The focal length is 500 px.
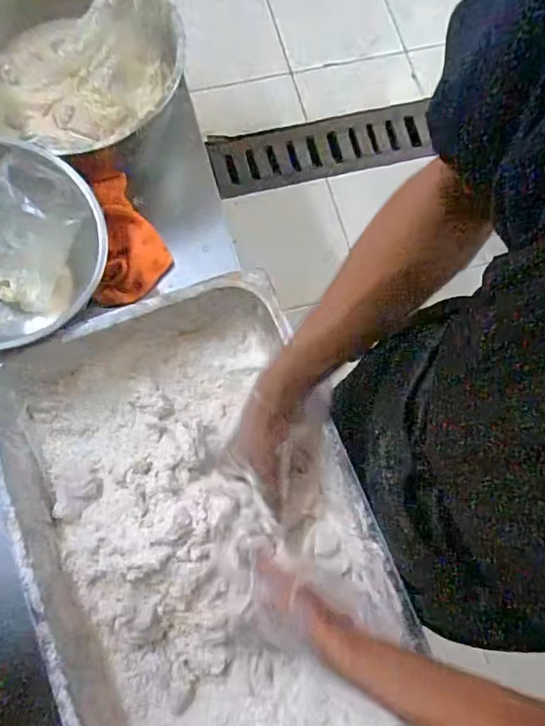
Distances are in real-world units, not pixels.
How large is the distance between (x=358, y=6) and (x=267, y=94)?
40.2 centimetres

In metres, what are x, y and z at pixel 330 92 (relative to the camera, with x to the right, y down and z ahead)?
(0.188, -0.909, 1.860)

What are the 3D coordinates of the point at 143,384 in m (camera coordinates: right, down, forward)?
(-0.148, 0.027, 0.567)

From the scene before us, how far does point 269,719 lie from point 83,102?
73.3cm

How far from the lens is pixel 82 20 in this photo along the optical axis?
62.0cm

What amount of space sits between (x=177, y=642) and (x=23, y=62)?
0.700m

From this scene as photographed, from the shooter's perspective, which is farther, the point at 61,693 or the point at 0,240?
the point at 0,240

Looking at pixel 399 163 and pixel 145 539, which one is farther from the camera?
pixel 399 163

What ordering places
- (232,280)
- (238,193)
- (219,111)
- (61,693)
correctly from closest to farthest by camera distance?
(61,693), (232,280), (238,193), (219,111)

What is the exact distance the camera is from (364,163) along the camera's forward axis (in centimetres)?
166.5

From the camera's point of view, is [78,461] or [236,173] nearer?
[78,461]

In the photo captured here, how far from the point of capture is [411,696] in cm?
35.0

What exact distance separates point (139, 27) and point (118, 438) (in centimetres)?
48.1

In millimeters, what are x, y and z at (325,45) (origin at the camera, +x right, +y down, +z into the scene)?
(159, -1004, 1759)

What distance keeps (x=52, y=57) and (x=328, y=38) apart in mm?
1384

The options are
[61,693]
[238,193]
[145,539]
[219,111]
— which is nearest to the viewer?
[61,693]

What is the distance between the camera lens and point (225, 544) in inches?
19.04

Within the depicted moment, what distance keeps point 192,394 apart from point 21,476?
0.677 ft

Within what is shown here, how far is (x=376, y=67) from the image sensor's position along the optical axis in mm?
1823

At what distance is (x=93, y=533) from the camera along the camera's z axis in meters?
0.495

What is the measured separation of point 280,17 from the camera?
1.720 metres

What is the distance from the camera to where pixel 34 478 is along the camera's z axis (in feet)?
1.688

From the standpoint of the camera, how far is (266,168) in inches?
63.53
